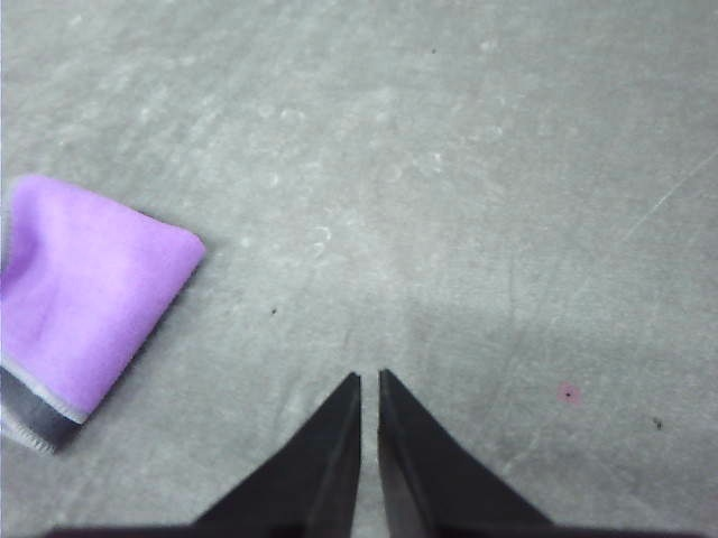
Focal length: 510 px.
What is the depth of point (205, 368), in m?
0.274
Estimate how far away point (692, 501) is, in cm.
20.3
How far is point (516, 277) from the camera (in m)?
0.271
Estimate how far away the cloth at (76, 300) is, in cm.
26.8
